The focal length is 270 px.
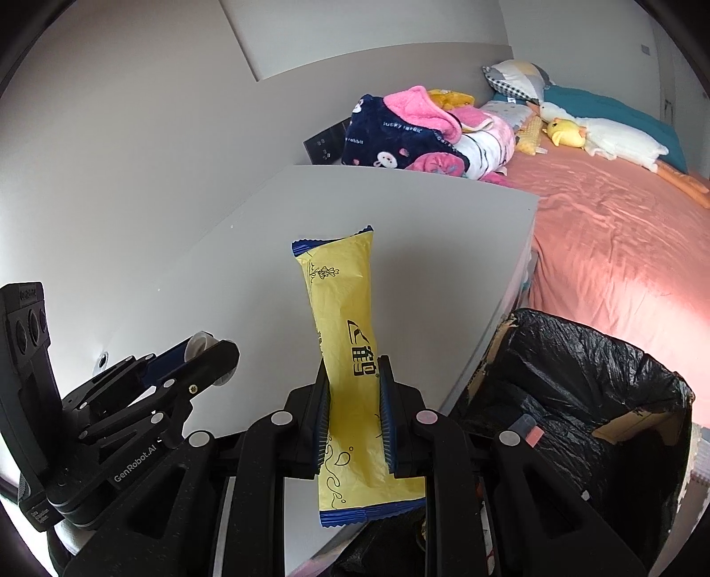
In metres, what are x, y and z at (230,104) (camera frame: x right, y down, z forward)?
(-0.238, -0.371, 0.384)

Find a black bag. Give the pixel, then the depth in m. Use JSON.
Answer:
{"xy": [577, 386], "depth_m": 0.269}

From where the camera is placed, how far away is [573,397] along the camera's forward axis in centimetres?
28.5

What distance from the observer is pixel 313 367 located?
216mm

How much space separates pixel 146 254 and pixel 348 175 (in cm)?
39.0

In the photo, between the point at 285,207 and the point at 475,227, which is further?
the point at 285,207

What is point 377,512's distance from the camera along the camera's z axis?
87 mm

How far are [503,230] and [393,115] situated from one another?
399 millimetres

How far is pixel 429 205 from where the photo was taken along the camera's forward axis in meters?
0.30

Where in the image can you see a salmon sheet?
(621,221)

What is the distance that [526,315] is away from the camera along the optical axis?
27.9 cm

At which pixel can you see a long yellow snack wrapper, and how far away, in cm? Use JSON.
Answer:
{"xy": [344, 302], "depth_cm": 12.1}

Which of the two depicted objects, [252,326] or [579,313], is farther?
[579,313]

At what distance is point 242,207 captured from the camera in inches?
19.08

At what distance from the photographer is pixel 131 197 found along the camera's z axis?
0.32 m

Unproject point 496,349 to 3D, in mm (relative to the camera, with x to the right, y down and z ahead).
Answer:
(171, 62, 296)

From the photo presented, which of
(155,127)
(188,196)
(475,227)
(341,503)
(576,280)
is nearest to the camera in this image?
(341,503)

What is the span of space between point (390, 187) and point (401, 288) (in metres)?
0.19

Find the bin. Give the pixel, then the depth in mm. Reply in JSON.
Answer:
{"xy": [527, 430], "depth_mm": 337}

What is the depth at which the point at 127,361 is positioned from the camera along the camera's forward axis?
14.3 cm

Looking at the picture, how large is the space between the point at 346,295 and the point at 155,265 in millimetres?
466
